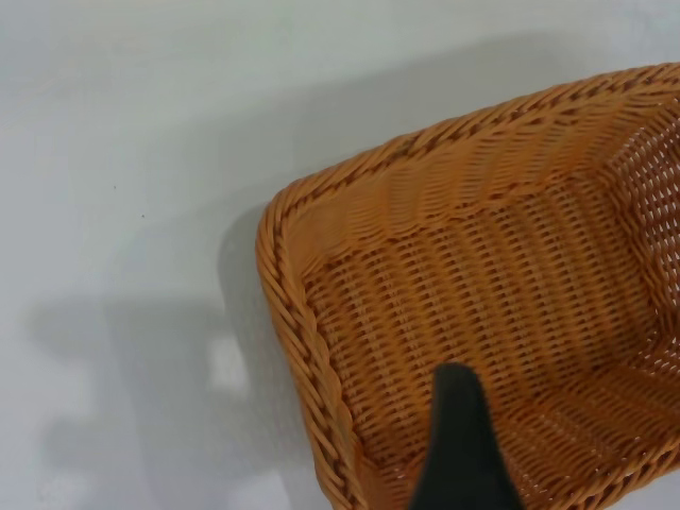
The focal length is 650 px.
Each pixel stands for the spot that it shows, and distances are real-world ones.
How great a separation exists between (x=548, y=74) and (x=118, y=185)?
0.30 metres

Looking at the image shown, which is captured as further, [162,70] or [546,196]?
[546,196]

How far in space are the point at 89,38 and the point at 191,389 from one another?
0.21m

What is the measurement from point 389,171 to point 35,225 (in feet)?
0.62

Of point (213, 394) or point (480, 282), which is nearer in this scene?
point (213, 394)

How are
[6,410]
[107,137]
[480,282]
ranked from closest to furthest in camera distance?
[6,410] → [107,137] → [480,282]

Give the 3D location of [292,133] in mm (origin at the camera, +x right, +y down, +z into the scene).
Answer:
(-34, -79, 399)

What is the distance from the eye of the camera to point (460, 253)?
1.339 ft

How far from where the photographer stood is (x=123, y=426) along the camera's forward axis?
34.9cm

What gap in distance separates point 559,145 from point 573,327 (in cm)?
11.7

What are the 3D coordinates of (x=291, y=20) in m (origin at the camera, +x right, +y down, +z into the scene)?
(-0.035, -0.151, 0.409)

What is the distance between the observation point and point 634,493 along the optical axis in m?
0.42

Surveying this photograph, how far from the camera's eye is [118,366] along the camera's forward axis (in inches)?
13.86

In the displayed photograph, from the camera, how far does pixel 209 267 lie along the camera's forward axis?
0.37 meters

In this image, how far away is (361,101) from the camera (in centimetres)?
41.6

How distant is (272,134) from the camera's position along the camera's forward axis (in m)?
0.40

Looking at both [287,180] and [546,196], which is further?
[546,196]

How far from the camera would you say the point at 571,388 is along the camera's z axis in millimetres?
411

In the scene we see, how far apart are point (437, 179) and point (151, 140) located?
0.16 meters

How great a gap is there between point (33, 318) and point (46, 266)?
2.8cm

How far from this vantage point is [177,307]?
365 millimetres

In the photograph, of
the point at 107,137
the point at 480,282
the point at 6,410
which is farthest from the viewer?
the point at 480,282

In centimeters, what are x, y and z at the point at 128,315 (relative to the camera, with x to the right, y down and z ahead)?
(-12.0, 2.9, 35.7)
